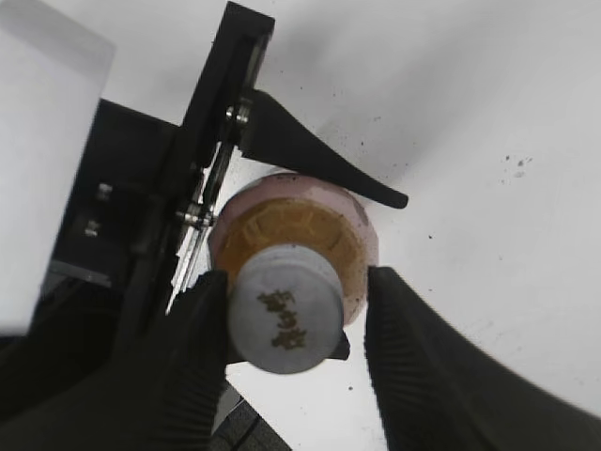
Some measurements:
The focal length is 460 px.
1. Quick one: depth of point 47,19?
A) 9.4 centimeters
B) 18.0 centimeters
A
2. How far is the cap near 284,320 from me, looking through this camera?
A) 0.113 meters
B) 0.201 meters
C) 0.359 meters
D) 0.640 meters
A
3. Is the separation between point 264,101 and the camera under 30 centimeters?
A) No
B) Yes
B
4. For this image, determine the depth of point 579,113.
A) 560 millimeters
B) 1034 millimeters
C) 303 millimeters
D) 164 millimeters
C
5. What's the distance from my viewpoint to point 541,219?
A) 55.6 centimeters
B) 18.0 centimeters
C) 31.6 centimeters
C
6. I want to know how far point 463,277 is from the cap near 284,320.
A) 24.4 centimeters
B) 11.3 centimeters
A
